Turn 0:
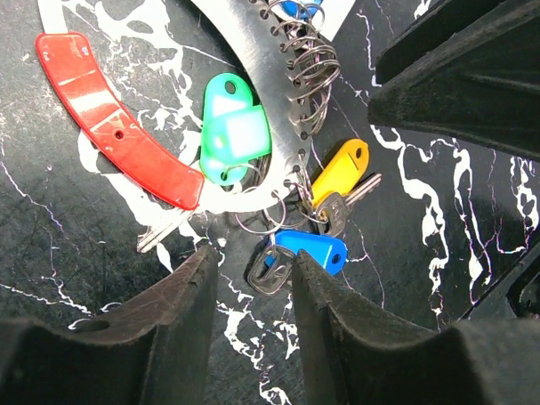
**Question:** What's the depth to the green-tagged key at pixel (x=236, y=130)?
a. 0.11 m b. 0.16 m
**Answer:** b

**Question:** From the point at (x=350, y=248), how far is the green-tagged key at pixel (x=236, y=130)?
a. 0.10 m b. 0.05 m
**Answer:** a

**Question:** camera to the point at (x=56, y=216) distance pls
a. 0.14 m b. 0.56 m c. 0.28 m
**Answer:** a

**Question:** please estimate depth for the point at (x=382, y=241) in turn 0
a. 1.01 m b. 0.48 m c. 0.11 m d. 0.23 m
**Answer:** d

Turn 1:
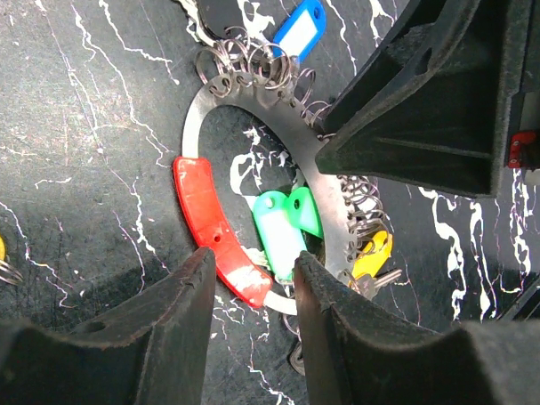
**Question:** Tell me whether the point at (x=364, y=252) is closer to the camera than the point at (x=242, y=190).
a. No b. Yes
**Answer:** a

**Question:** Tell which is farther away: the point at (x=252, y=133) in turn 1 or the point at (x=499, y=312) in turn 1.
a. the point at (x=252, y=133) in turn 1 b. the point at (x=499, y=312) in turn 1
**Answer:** b

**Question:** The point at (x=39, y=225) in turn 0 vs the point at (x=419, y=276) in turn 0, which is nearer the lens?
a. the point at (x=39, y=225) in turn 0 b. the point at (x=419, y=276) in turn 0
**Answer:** a

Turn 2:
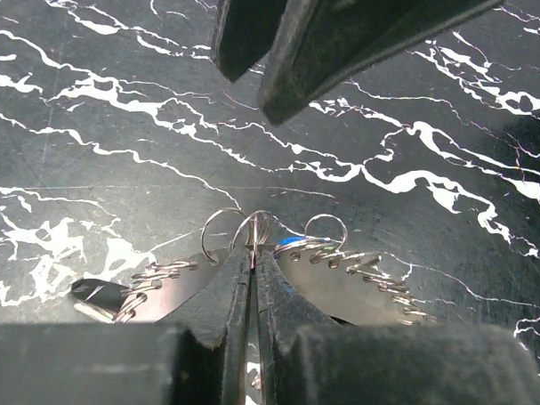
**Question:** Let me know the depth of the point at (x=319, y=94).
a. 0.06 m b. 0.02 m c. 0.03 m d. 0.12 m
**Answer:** d

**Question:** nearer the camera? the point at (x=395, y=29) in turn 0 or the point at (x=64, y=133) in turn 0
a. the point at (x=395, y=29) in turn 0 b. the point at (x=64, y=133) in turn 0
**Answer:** b

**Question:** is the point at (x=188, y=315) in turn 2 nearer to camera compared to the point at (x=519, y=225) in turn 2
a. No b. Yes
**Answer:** b

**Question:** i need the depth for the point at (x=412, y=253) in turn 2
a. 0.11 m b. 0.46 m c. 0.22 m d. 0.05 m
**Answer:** c

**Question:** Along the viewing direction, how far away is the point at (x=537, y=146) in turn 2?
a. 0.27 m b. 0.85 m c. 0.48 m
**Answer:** a

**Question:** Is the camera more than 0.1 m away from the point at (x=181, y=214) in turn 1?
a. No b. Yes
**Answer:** b

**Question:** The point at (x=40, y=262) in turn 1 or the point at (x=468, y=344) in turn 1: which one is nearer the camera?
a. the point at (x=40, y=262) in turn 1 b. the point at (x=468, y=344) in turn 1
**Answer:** b

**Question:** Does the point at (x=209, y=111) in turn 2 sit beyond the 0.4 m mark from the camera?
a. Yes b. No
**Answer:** b

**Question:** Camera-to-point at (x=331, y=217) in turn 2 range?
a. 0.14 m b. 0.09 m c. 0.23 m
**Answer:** c

